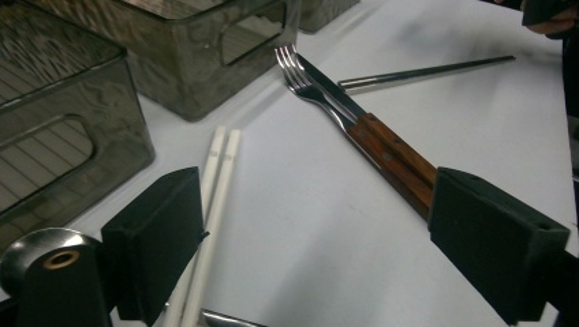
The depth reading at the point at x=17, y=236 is 13.9 centimetres.
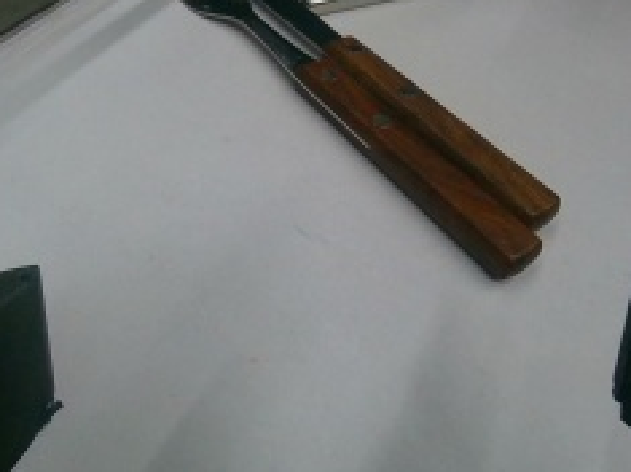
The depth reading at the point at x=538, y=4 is 27.6 centimetres.
